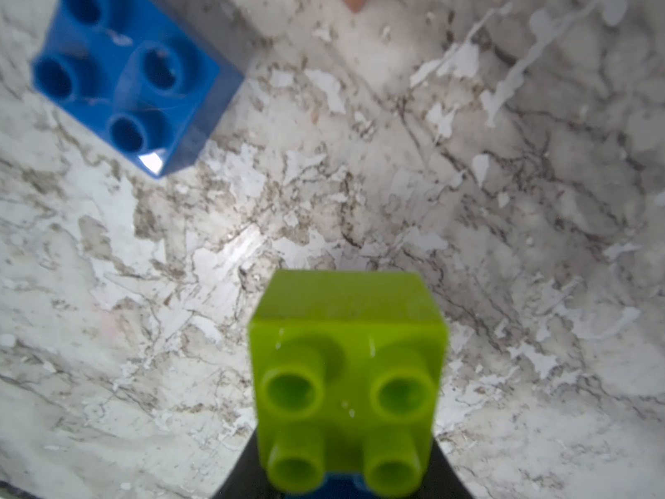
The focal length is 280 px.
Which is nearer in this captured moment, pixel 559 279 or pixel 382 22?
pixel 382 22

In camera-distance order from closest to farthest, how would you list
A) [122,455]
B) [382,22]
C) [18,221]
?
1. [382,22]
2. [18,221]
3. [122,455]

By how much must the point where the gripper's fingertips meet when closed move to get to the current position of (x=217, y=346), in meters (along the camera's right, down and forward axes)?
(-0.049, -0.012, 0.023)

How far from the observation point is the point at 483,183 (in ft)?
0.300

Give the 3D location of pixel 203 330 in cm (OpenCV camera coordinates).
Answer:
(-5.3, 3.1, 11.5)

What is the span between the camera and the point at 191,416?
0.447 ft

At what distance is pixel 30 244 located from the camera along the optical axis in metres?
0.100

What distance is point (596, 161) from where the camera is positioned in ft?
0.292

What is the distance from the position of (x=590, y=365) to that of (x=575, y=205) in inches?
3.00

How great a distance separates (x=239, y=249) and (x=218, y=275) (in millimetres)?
14

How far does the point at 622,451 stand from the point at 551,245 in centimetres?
13.6

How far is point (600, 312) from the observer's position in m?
0.113

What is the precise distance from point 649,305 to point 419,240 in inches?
3.92

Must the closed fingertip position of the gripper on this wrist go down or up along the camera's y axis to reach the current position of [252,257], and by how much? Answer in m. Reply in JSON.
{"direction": "up", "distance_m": 0.048}

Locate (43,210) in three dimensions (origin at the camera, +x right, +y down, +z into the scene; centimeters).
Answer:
(-9.8, -1.2, 9.5)

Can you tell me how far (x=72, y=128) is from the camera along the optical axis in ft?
0.276

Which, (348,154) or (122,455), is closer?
(348,154)

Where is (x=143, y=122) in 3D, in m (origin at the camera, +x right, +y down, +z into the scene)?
(-0.042, -0.026, 0.062)

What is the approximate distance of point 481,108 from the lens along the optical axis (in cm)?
8.3

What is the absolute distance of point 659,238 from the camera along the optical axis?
0.100 meters

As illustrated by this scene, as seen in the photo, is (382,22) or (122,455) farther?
(122,455)

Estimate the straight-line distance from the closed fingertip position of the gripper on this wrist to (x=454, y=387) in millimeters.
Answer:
65

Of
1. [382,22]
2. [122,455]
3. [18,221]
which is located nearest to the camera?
[382,22]

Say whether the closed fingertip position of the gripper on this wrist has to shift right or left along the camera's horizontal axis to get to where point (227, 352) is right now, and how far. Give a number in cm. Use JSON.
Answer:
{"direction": "left", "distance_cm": 4.6}

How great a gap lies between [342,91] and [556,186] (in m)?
0.075

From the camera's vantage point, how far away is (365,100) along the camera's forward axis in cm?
8.2
